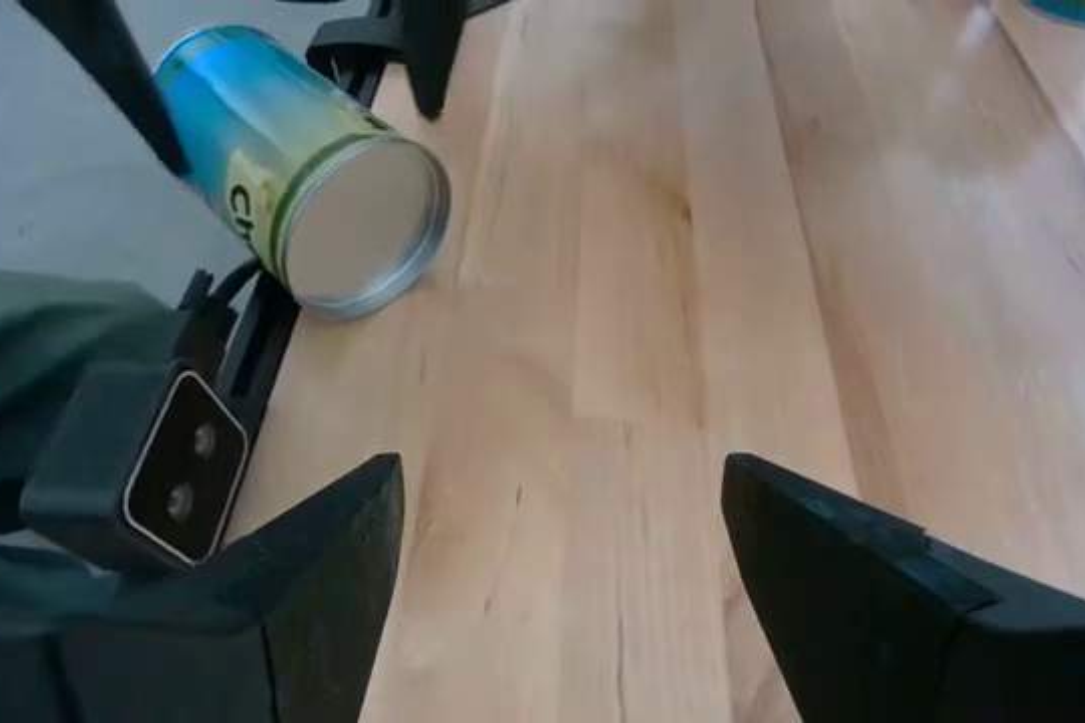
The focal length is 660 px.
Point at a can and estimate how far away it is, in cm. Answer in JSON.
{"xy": [326, 189], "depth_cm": 20.0}
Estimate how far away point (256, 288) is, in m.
0.248
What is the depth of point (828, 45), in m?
0.349
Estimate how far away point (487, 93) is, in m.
0.322
